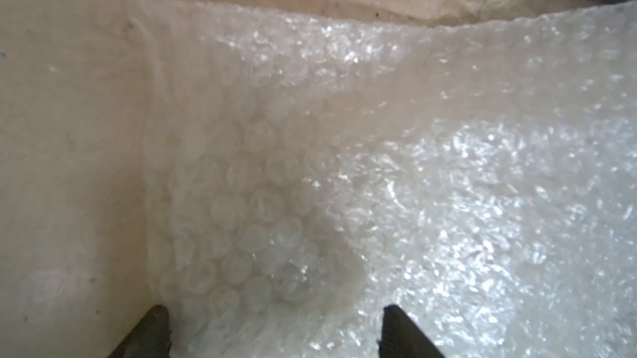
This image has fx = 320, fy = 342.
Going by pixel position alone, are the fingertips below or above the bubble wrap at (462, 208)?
below
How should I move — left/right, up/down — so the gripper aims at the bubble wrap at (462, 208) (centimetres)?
right by 7.2 cm / up by 1.2 cm
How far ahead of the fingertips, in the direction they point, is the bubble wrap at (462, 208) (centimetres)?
approx. 3.7 cm
